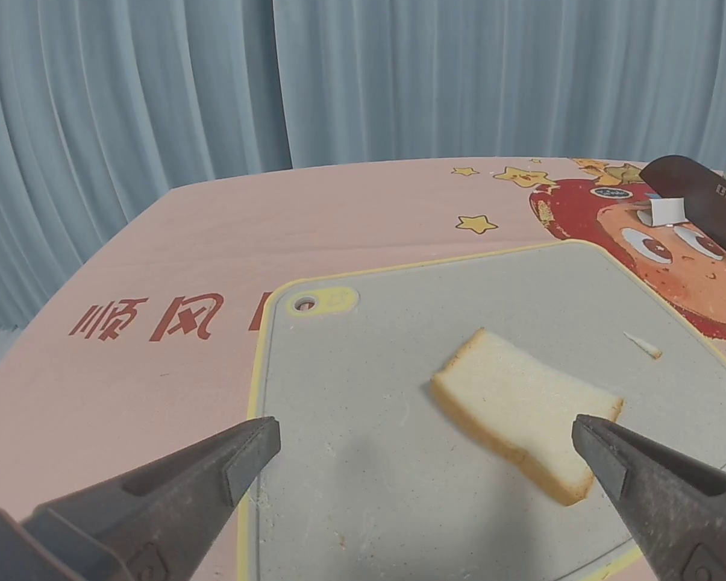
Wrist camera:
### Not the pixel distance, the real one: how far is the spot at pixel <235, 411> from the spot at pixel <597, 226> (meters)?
0.320m

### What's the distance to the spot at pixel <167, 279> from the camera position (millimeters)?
249mm

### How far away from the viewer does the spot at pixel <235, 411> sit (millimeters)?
145mm

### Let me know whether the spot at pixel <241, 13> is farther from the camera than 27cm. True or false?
true

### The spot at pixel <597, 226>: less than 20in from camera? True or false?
true

